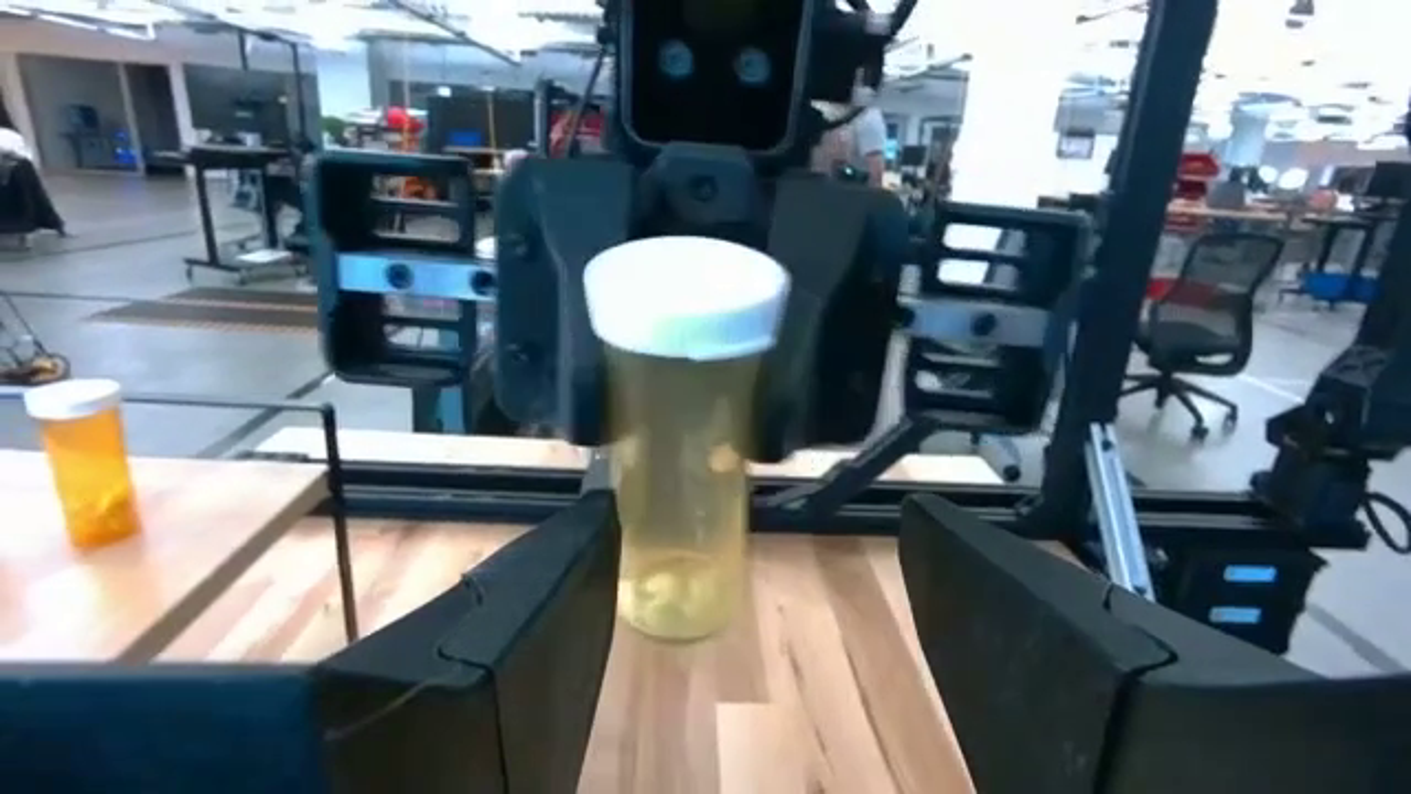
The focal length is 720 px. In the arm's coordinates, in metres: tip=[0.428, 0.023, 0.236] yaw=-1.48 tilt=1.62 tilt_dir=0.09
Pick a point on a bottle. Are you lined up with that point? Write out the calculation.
Bottle: pixel (677, 451)
Spot straight below the gripper: below the image
Gap right in the image ≈ -0.015 m
Gap up in the image ≈ 0.000 m
Image right, in the arm's axes = (cos(yaw), sin(yaw)) = (cos(-1.48), sin(-1.48)) = (0.091, -0.996)
Image up, in the arm's axes = (-sin(yaw), cos(yaw)) = (0.996, 0.091)
Move = gap right · image right + gap up · image up = -0.015 · (0.091, -0.996) + 0.000 · (0.996, 0.091) = (-0.001, 0.015) m
Target = tip + move = (0.428, 0.023) + (-0.001, 0.015) = (0.427, 0.038) m
Length of the move = √((-0.001)² + 0.015²) = 0.015 m
Lined up (within 0.02 m)? 0.015 < 0.02, so yes
